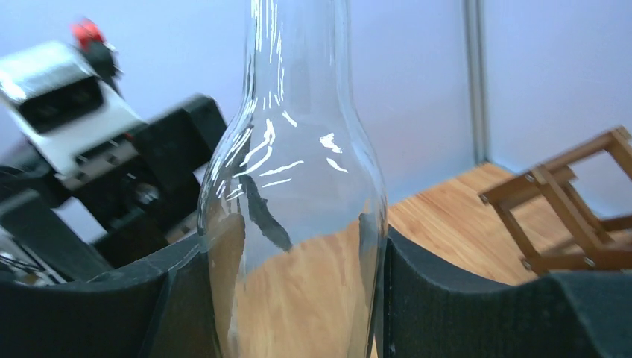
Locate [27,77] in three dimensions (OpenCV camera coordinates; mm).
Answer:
(-145, -50, 161)

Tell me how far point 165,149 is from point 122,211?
53mm

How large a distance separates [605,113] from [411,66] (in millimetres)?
348

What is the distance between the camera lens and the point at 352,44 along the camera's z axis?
0.65 m

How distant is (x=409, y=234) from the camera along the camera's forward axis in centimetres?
67.9

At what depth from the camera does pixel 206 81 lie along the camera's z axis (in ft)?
2.00

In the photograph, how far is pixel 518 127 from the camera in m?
0.70

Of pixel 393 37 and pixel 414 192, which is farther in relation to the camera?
pixel 414 192

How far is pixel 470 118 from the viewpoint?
0.80 meters

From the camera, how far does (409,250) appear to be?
0.10 metres

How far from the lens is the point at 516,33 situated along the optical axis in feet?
2.00

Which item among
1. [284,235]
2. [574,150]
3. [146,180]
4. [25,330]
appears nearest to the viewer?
[25,330]

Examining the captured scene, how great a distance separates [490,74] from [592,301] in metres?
0.81

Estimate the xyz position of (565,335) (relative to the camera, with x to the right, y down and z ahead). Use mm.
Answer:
(25, 16, 31)

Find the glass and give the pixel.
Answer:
(298, 186)

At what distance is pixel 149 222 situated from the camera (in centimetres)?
22.6

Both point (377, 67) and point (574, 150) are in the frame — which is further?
point (377, 67)
